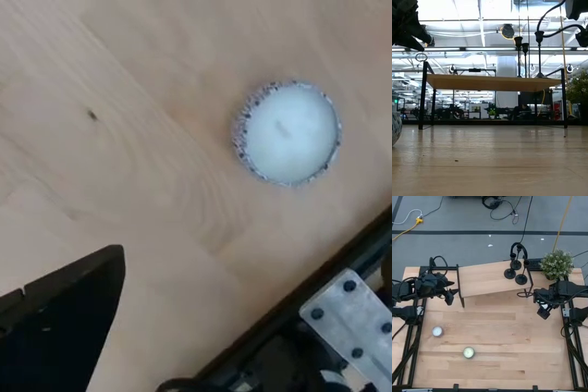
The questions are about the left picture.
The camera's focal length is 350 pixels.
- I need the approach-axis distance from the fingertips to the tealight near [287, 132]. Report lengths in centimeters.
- 10.8 cm from the fingertips.
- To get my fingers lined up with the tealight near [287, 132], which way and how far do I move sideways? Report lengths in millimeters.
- About 30 mm to the right, I think.
